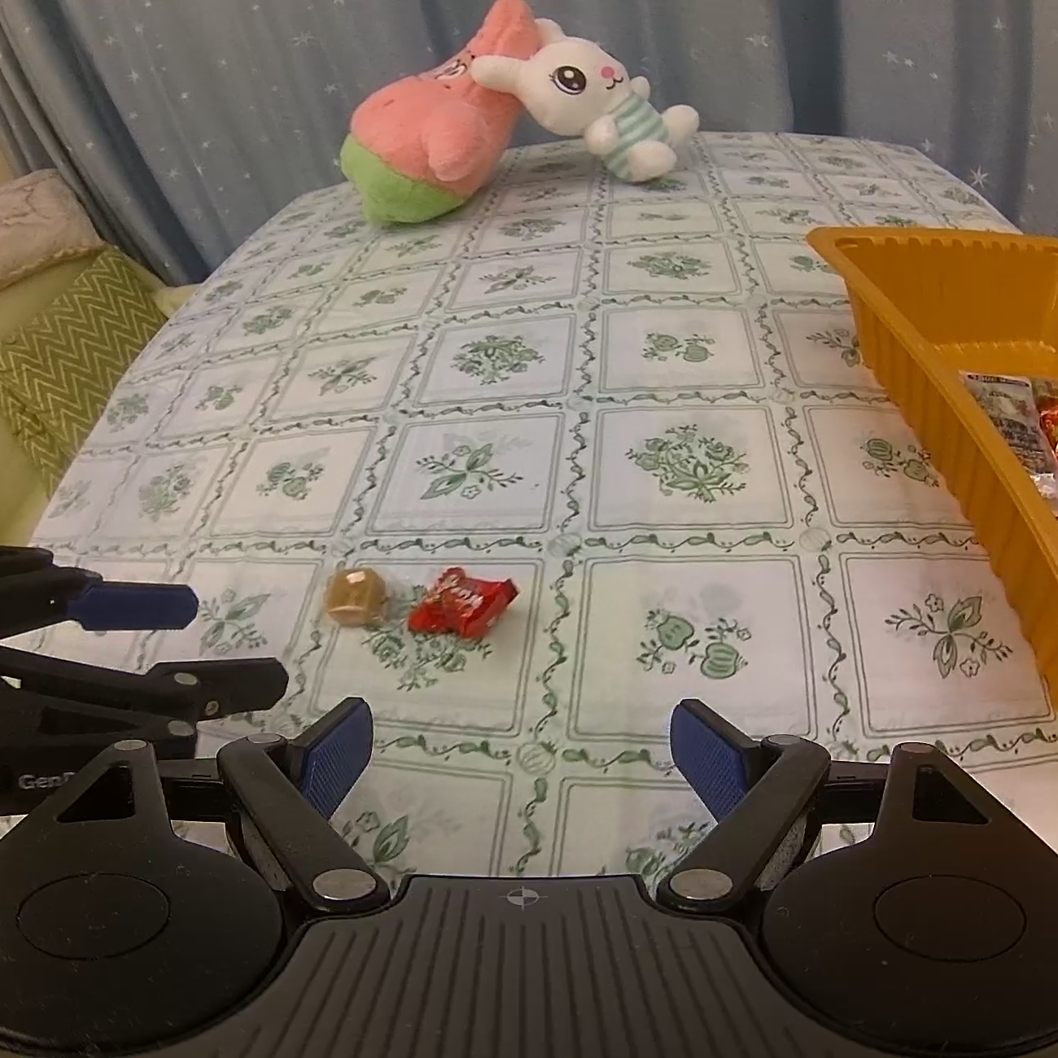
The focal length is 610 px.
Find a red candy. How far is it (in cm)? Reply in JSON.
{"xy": [462, 604], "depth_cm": 21.5}
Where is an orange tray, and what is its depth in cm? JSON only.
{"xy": [946, 303], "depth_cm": 25.4}
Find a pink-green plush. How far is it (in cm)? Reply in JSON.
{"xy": [426, 141], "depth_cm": 38.8}
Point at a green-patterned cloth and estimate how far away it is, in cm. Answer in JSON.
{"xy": [50, 376], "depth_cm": 86.2}
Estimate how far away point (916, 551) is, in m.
0.206
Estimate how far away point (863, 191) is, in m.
0.401
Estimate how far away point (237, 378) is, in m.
0.386
